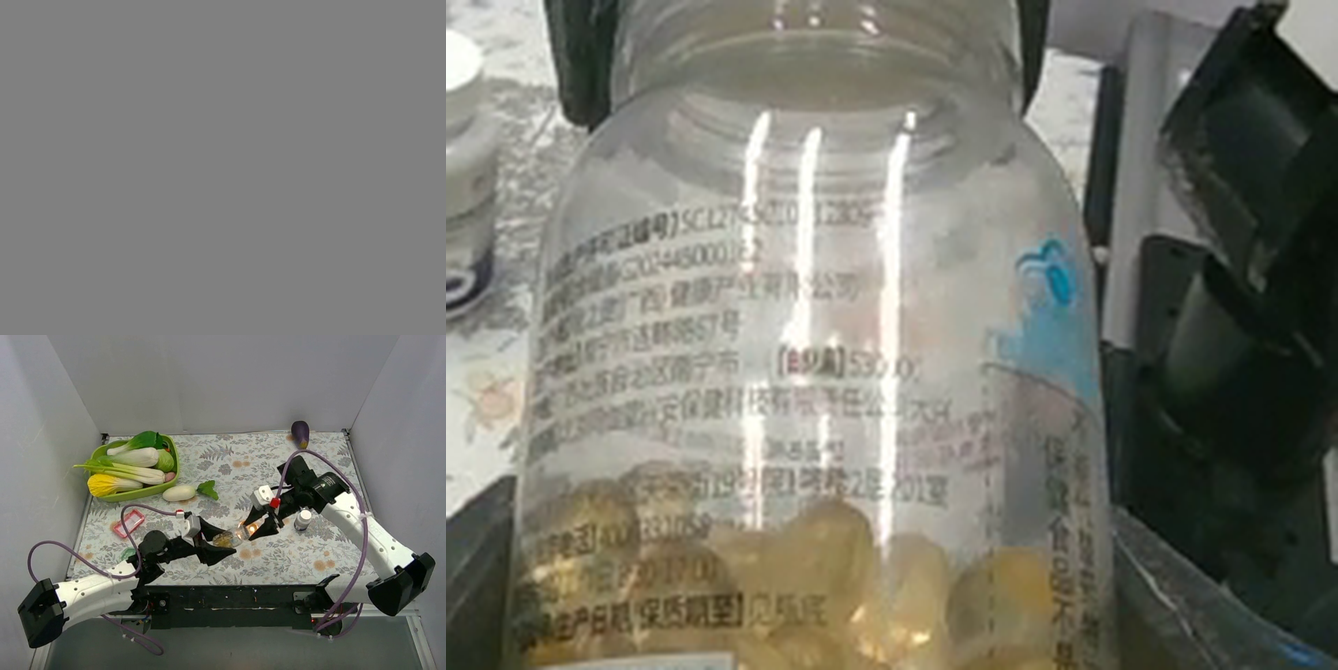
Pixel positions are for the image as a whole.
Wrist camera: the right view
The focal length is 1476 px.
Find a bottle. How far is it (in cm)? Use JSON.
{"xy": [804, 380], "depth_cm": 10.4}
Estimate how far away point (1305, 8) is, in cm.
40.9
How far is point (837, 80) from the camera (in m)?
0.111
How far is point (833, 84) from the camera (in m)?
0.111
